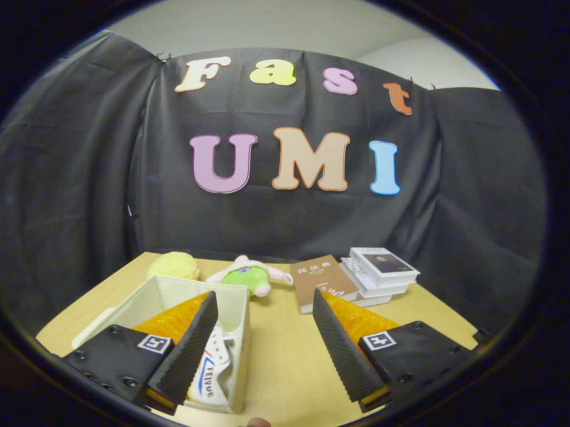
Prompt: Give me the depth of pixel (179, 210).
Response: 85.6 cm

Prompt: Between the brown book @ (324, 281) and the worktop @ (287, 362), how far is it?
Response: 31.7 cm

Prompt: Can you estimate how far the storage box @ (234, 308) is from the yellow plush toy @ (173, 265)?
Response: 29.0 cm

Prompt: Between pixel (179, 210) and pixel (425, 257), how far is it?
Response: 145.0 cm

